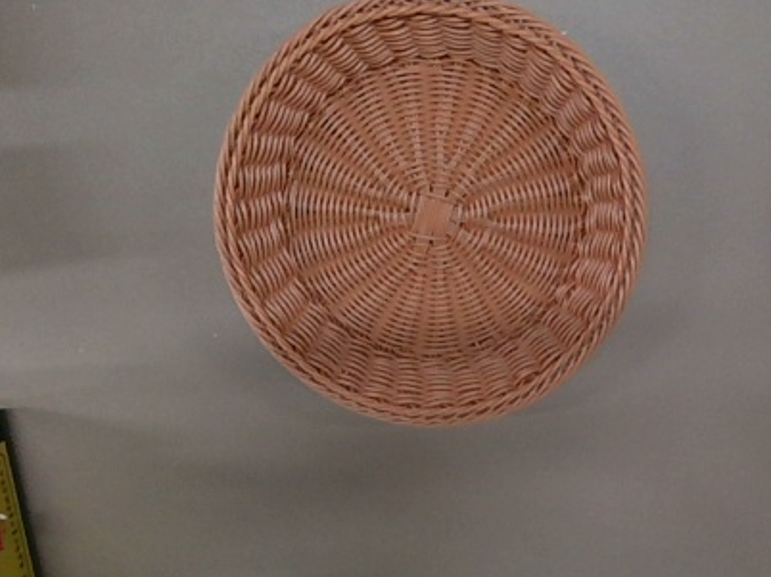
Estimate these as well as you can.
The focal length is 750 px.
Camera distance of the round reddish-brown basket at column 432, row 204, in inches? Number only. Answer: 21.5
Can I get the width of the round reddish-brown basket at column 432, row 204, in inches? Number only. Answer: 11.4
